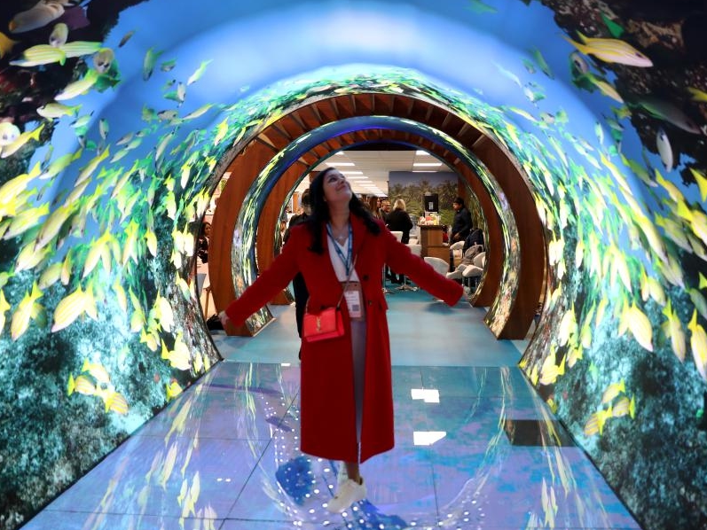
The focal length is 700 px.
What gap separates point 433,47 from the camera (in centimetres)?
446

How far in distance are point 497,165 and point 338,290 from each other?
19.3ft

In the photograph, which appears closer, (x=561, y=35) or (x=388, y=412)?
(x=561, y=35)

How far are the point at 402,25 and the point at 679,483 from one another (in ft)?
9.30

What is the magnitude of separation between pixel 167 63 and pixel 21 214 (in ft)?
4.04

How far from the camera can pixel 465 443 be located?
4.70 m

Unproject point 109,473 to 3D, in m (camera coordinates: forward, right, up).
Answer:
(4.25, -1.47, -1.26)

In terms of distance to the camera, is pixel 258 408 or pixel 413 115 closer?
pixel 258 408

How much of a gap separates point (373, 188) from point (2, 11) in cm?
3706

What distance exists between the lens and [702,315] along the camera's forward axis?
298 centimetres

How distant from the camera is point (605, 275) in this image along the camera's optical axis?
4.61 m

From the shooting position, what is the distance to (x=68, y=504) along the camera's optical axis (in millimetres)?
3801

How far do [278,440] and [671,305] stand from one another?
108 inches

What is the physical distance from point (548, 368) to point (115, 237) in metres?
3.64

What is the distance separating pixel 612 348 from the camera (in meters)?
4.36

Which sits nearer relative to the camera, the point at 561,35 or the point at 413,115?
the point at 561,35

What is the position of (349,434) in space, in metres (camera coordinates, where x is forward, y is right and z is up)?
(3.67, -0.02, -0.89)

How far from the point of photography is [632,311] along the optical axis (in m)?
3.96

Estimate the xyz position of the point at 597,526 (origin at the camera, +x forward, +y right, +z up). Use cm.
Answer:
(344, 121, -130)

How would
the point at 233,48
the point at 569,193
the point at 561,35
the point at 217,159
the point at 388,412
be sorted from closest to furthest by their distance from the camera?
the point at 561,35 < the point at 388,412 < the point at 233,48 < the point at 569,193 < the point at 217,159

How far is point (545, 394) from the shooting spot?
581cm

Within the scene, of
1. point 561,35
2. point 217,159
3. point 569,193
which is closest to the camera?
point 561,35

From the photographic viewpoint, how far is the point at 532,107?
4.55 m
